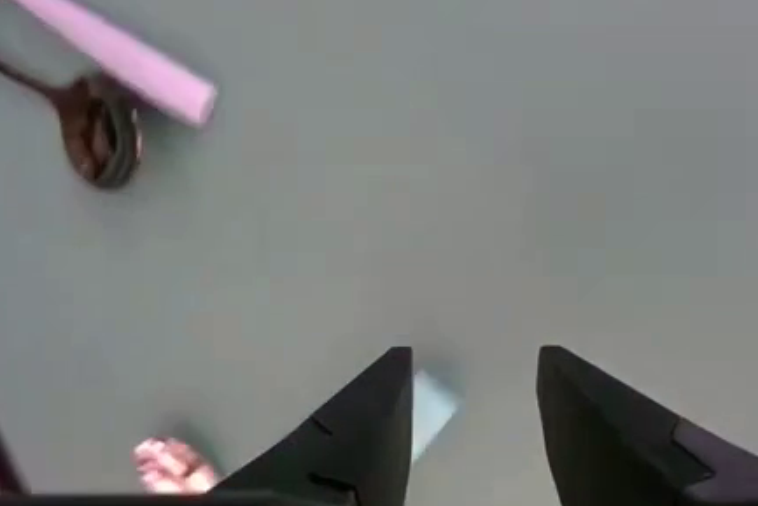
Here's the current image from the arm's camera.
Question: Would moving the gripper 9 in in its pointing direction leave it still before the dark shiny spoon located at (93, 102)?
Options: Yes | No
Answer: No

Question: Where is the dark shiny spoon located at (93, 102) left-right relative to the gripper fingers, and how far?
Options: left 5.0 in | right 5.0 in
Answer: left 5.0 in

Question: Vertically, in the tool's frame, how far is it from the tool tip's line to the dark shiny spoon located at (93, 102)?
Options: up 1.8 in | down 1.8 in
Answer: up 1.8 in

